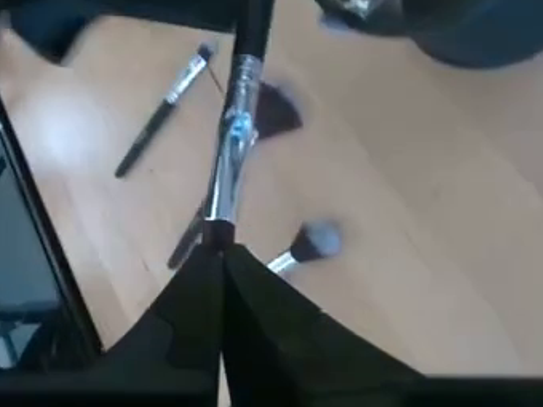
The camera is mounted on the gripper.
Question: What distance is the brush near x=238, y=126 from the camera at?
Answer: 11.1 cm, roughly.

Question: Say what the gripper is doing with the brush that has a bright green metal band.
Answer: The band is silver, not green.

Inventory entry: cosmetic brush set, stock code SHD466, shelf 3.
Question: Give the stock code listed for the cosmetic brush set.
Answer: The stock code for the cosmetic brush set is SHD466.

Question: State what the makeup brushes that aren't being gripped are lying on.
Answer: The loose brushes are lying on a light wood-look surface.

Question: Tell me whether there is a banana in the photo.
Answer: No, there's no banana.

